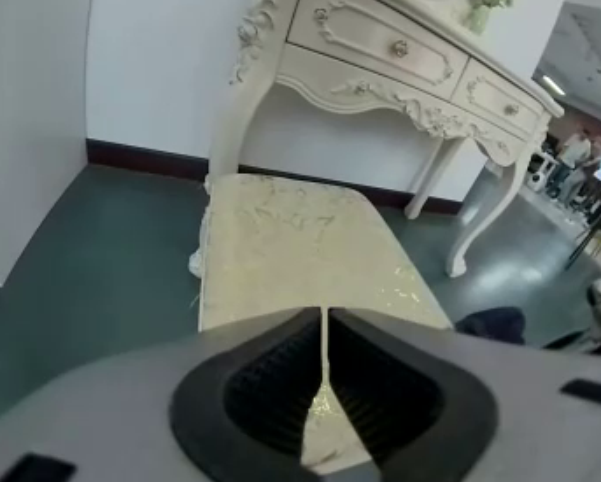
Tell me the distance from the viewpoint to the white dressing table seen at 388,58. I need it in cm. ~39.6 centimetres
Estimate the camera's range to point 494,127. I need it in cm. ~56.2 centimetres
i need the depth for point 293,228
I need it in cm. ~31.0 centimetres
